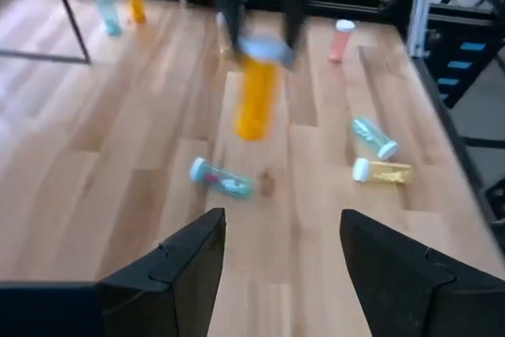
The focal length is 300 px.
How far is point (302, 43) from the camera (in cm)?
52.4
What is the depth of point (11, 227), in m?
0.29
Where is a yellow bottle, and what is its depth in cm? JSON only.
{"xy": [264, 50], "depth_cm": 18.5}
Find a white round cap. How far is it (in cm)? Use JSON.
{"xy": [388, 149], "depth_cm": 36.4}
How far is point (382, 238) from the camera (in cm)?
8.1
